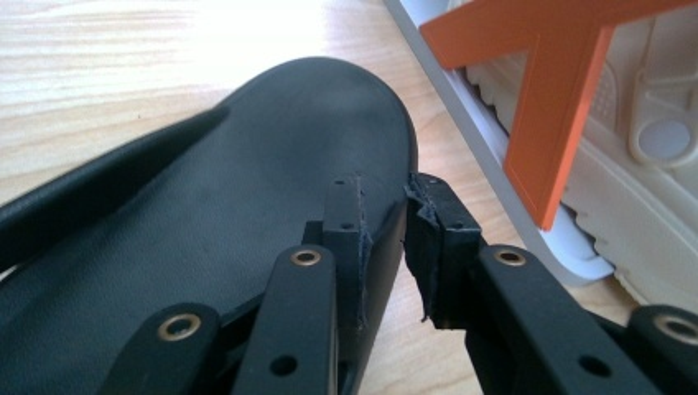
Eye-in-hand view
How far into the scene is the spot at x=575, y=83, counting from the camera, in inches? Just the number.
=> 5.7
is the spot at x=316, y=232 further away than 7 inches from cam
=> no
What's the depth to the spot at x=527, y=135, in inches? Just the number.
=> 6.7
distance camera the spot at x=318, y=269
(Unit: inches) Just the number.
=> 2.7
What's the distance to the spot at x=672, y=41 from the camera position, in inches? Just the number.
=> 5.6
Which has the larger distance to the camera, the spot at x=430, y=148 or the spot at x=387, y=147?
=> spot at x=430, y=148
How far are the spot at x=430, y=148 and the spot at x=527, y=135 from each other, in inches? Just the number.
=> 1.9
